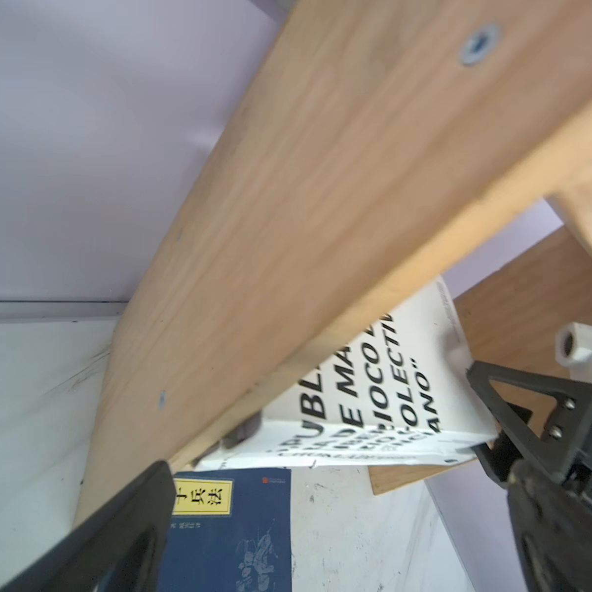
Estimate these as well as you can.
Left or right: where is the navy book relative to the jaws?
A. left
B. right
A
How far forward must the end effector still travel before its fingertips come level with the navy book?
A. 148 mm
B. 92 mm
A
camera image wise should i go up or down to be aiming at the navy book
A. down
B. up
A
